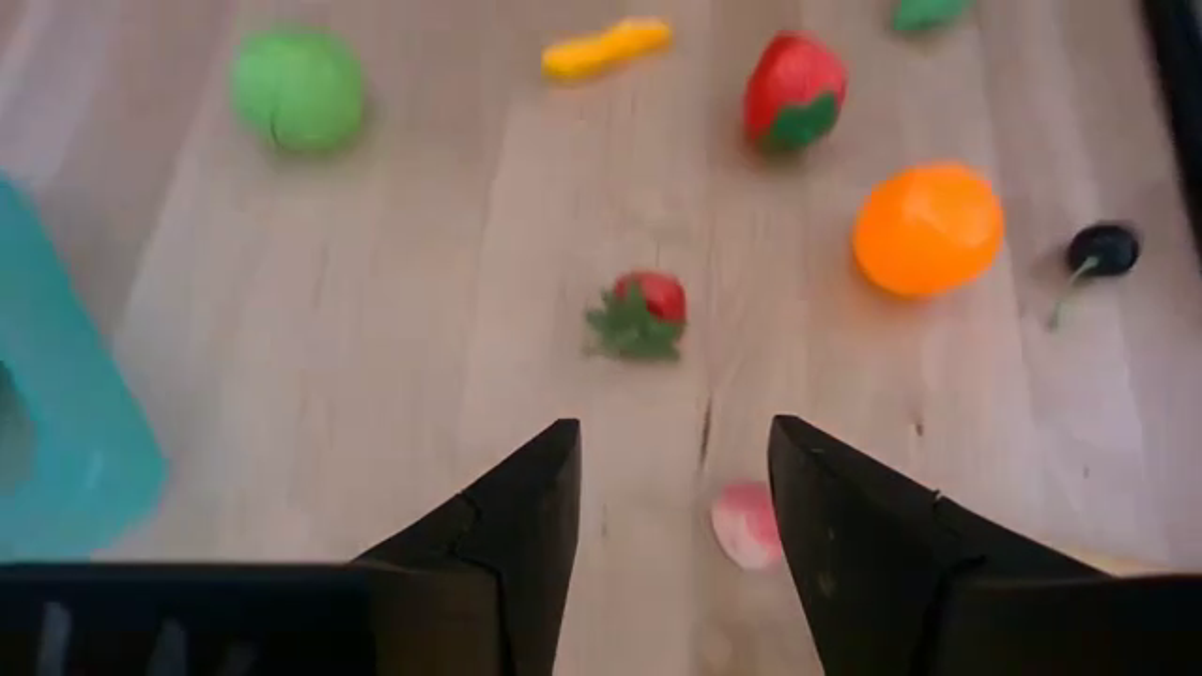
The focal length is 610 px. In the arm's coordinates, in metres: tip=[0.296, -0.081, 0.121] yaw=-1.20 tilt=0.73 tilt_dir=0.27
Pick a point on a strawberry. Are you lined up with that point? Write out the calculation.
Strawberry: pixel (639, 314)
Where the gripper would land if lowered vertically: (608, 513)
Error right in the picture ≈ 0.010 m
Error up in the picture ≈ 0.070 m
Picture right, in the arm's axes = (cos(yaw), sin(yaw)) = (cos(-1.20), sin(-1.20)) = (0.362, -0.932)
Picture up, in the arm's axes = (-sin(yaw), cos(yaw)) = (0.932, 0.362)
Move = error right * picture right + error up * picture up = 0.010 * (0.362, -0.932) + 0.070 * (0.932, 0.362) = (0.069, 0.016) m
Goal = tip + move = (0.296, -0.081) + (0.069, 0.016) = (0.365, -0.065) m
Distance to move = sqrt(0.069^2 + 0.016^2) = 0.071 m
Lined up (within 0.02 m)? 0.071 >= 0.02, so no
